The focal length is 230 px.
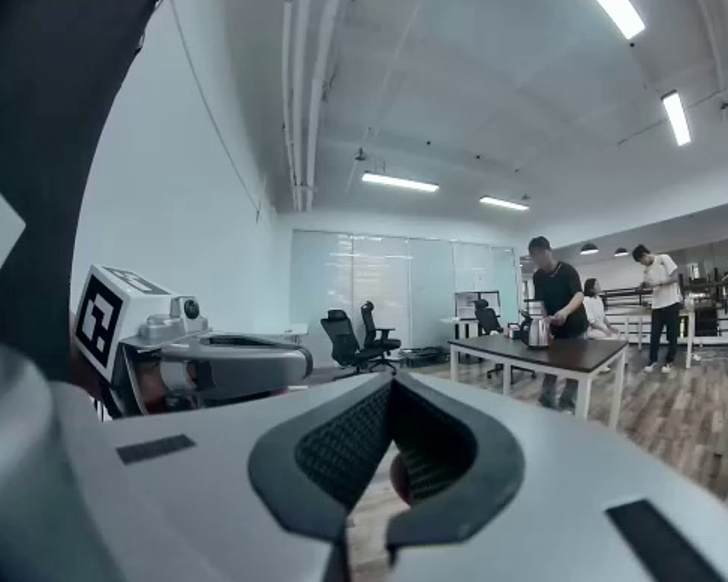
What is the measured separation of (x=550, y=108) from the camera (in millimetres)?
1993

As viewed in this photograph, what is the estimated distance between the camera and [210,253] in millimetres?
1410

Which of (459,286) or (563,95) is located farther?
(459,286)

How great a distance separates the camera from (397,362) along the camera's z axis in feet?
13.11

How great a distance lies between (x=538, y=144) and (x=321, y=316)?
16.671ft

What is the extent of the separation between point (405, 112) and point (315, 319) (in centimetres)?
365.1

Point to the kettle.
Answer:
(537,329)

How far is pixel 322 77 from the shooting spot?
130.5 cm

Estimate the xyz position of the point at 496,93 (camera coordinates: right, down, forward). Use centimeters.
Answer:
(172.7, -267.6, 204.1)

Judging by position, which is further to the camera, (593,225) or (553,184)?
(553,184)

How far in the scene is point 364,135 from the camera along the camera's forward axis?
10.419 feet

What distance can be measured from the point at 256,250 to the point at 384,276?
238.3 centimetres

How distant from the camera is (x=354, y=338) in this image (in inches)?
134.51

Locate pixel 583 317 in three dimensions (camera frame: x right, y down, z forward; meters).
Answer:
(1.913, 0.299, 1.454)

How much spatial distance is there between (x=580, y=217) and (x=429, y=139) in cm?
375.6

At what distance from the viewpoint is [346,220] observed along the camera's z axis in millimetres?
4207

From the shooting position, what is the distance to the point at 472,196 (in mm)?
4789

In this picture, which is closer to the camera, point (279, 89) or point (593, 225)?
point (279, 89)
